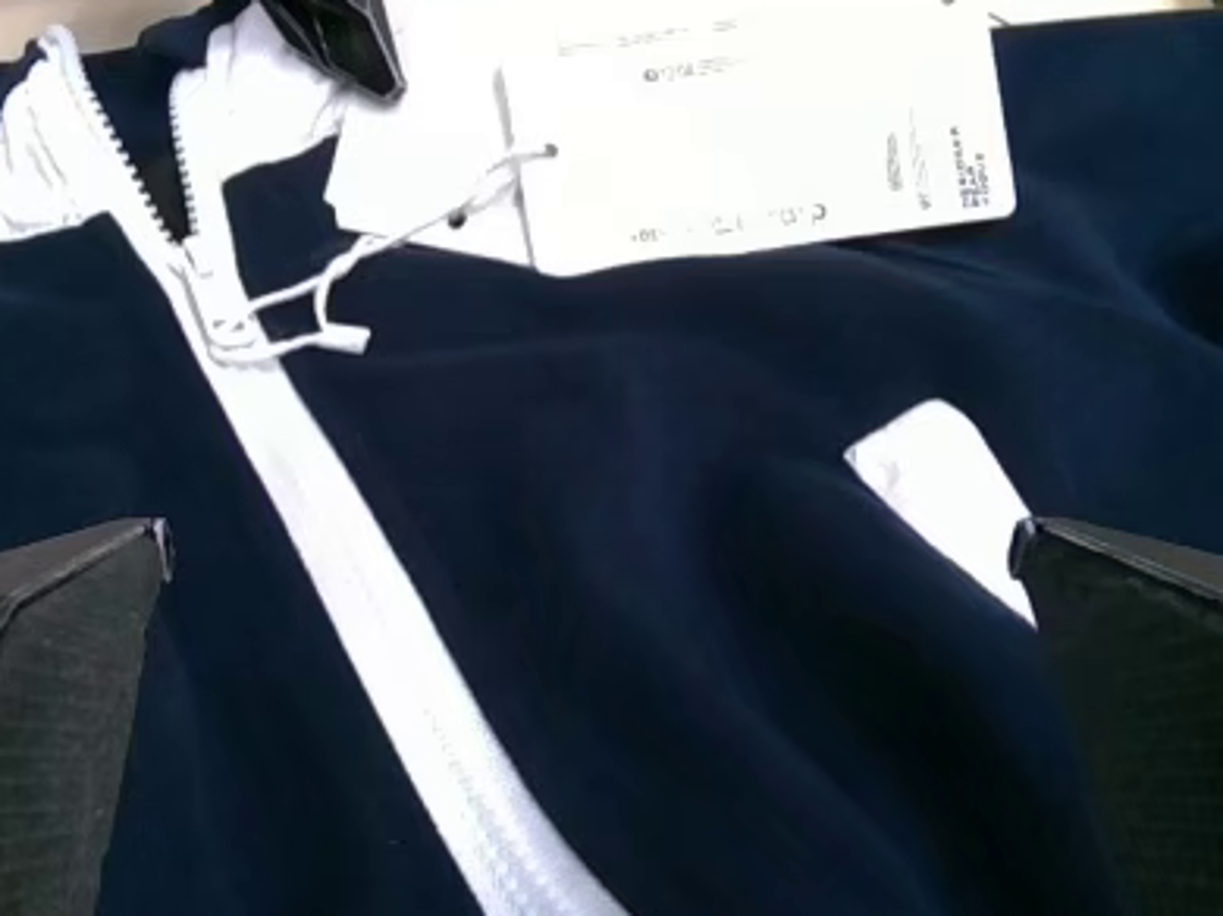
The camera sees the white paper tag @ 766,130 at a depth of 28cm.
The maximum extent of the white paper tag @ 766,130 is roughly 10cm.
